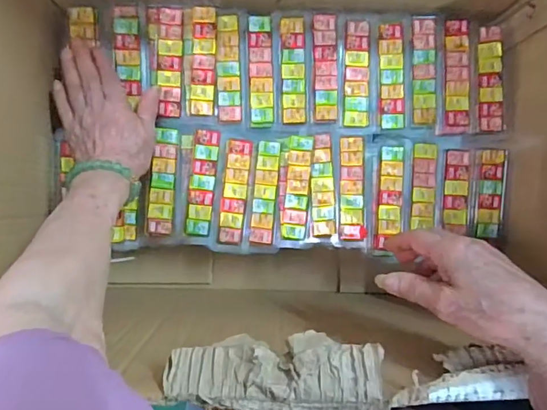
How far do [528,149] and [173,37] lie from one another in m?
0.41

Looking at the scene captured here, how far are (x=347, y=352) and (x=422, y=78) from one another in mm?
341

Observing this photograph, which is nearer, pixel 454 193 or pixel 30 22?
pixel 30 22

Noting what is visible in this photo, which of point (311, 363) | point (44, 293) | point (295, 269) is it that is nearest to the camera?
point (44, 293)

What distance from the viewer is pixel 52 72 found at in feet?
1.63

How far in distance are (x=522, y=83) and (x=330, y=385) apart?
398 mm

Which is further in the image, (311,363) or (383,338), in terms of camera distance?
(383,338)

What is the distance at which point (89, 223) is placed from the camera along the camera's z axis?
35.4 centimetres

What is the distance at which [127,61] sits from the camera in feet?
1.64

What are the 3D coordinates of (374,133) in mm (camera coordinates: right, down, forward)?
(118, -83, 514)

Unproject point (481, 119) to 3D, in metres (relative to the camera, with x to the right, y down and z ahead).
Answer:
(0.241, -0.099, 0.507)

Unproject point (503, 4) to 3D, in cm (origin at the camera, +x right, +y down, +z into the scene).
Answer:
(25.2, -21.9, 47.8)

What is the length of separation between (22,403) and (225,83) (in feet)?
1.32

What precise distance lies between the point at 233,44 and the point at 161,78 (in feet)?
0.30

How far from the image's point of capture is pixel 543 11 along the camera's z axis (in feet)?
1.45

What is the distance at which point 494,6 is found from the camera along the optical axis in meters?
0.49

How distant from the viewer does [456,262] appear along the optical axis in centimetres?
31.0

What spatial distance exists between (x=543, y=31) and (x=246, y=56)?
1.036ft

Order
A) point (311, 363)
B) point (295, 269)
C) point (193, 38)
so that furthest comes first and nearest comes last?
point (295, 269)
point (193, 38)
point (311, 363)

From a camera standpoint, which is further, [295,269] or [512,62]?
[295,269]

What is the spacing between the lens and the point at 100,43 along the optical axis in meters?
0.50

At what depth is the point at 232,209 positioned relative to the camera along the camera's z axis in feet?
1.66

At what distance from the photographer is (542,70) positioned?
0.45m
